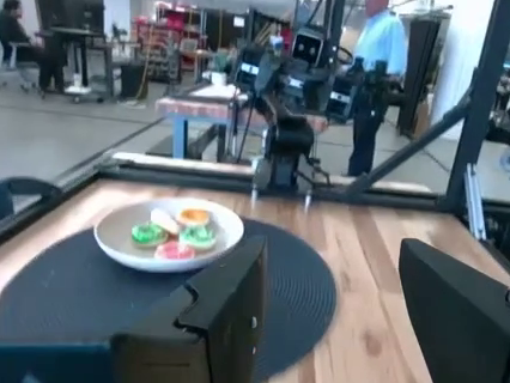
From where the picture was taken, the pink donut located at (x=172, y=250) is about 502 mm away.
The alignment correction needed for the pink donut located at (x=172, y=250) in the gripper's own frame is 184 mm left and 189 mm down.
